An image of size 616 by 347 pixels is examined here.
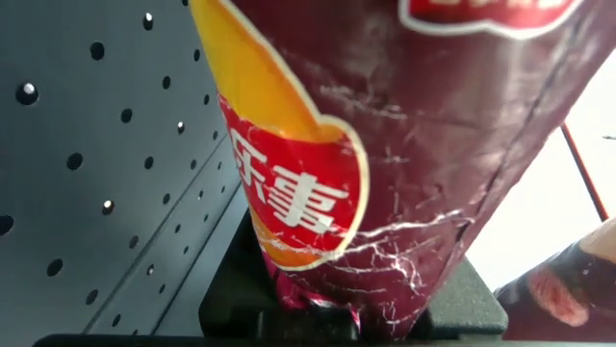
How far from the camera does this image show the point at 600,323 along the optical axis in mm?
130

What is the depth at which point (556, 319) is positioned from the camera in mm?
147

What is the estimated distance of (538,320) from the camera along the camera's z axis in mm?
156

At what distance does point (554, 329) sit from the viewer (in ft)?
0.485

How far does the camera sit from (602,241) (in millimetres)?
139

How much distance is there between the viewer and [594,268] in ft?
0.446

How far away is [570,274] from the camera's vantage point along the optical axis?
0.146 meters

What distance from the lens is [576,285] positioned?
0.141m

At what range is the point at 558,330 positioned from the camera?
0.146m
